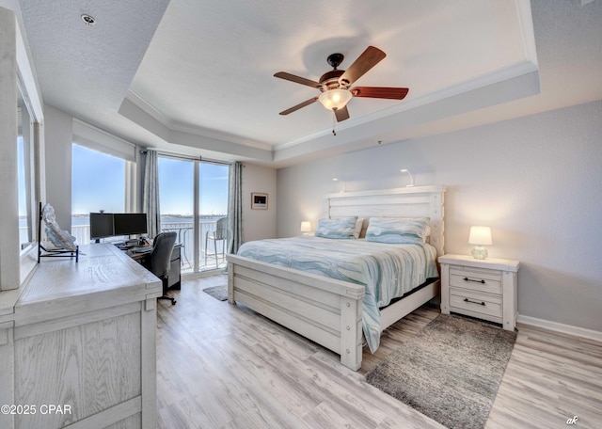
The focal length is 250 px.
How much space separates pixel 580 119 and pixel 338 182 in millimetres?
3079

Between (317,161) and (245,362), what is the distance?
3895 millimetres

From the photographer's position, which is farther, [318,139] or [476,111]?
[318,139]

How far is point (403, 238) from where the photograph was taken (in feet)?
10.4

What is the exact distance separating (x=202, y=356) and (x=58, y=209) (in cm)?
222

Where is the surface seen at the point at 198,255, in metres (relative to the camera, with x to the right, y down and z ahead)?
(-2.00, 0.79, 4.80)

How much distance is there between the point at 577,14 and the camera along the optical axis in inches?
53.7

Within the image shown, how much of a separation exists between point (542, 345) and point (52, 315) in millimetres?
3551

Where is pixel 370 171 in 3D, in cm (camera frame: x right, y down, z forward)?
(117, -73, 420)

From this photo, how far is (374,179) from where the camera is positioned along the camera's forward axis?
13.6 ft

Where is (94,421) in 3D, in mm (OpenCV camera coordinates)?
(-814, 818, 976)

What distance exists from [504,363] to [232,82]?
3.63 m

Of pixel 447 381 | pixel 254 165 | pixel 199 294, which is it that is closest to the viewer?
pixel 447 381

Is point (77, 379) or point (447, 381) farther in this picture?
point (447, 381)

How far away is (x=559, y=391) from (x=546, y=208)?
1.82 metres

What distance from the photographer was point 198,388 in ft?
5.78

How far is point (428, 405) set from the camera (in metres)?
1.59

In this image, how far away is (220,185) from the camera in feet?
17.1

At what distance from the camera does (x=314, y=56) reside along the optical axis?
2.23 meters

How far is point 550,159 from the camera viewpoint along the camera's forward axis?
263 centimetres

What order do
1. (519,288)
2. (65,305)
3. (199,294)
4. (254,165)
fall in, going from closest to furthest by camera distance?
(65,305) → (519,288) → (199,294) → (254,165)

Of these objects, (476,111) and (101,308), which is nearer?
(101,308)

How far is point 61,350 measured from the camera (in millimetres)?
921
